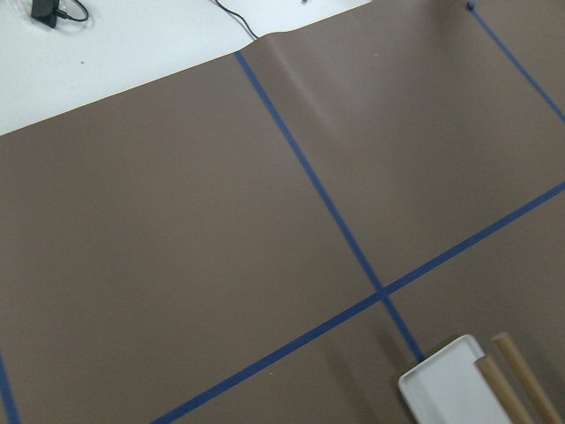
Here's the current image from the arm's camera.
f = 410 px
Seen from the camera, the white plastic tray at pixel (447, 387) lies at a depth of 18 inches.
